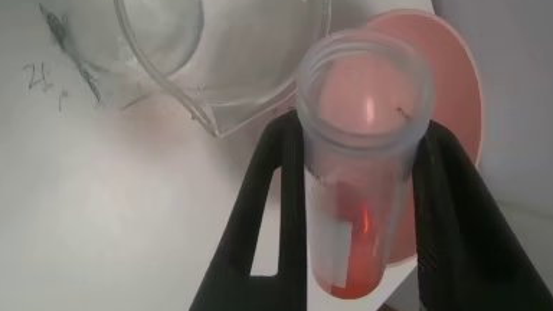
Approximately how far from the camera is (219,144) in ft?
0.920

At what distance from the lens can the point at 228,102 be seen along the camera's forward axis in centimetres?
27.8

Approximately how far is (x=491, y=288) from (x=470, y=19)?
0.317m

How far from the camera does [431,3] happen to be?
360mm

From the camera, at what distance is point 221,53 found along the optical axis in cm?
27.0

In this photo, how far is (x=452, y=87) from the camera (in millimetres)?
299

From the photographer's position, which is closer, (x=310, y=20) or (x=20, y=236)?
(x=20, y=236)

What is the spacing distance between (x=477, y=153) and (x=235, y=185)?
0.162 metres

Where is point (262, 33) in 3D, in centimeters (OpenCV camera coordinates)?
(-0.8, -7.3, 28.3)

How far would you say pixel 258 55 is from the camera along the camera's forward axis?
11.16 inches

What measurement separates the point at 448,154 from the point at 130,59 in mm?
185

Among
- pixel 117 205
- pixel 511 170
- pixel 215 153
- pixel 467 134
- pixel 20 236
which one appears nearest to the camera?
pixel 20 236

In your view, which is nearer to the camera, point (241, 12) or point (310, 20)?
point (241, 12)

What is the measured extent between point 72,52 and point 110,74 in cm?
1.9

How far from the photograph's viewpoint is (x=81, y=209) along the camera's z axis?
0.245m

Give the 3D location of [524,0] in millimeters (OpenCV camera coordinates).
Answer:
(169, -105, 301)

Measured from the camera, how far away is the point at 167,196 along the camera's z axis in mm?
269

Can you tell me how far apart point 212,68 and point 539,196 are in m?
0.313

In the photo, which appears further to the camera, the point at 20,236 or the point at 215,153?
the point at 215,153

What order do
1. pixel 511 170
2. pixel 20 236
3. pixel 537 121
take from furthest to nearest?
pixel 511 170
pixel 537 121
pixel 20 236

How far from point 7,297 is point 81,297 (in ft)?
0.109

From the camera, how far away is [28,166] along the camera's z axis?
229mm

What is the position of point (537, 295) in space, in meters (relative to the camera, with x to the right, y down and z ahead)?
(0.043, 0.023, 0.073)
